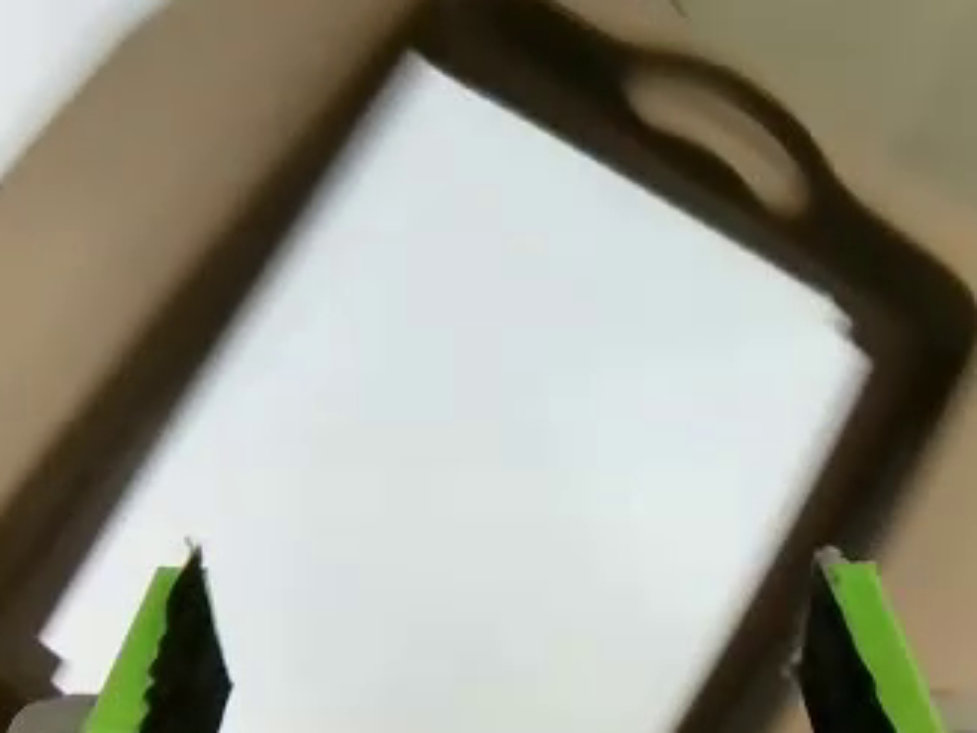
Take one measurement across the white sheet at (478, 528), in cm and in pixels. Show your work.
Physical span: about 23.4 cm
Edges: (212, 365), (708, 670)
Apparent span = sqrt((708 - 212)^2 + (670 - 365)^2) = 582 px
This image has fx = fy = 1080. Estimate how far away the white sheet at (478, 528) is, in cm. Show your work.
Depth = focal length * physical span / apparent span = 1080 * 23.4 / 582 = 43.4 cm
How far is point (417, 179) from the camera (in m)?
0.456
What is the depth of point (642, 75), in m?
0.464
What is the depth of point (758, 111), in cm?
45.2
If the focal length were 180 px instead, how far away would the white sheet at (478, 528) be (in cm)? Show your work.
Depth = focal length * physical span / apparent span = 180 * 23.4 / 582 = 7.2 cm
